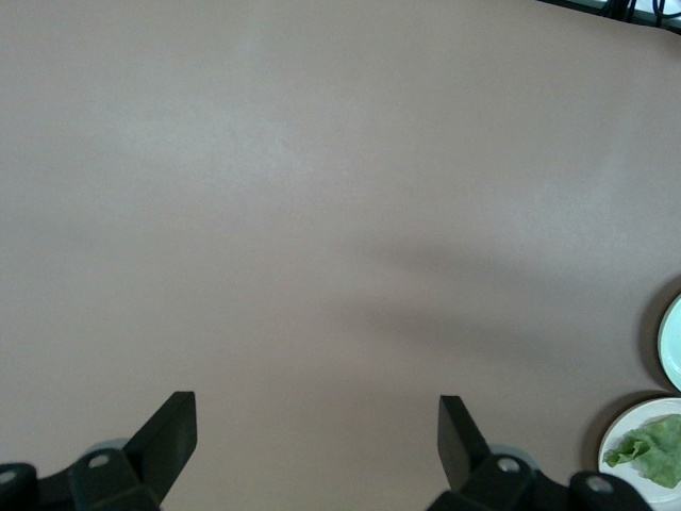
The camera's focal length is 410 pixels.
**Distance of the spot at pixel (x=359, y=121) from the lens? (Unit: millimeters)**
560

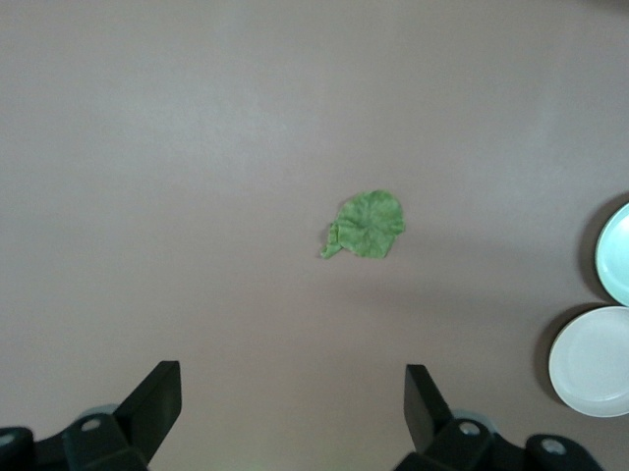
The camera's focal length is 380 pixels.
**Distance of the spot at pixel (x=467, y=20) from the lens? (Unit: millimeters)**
583

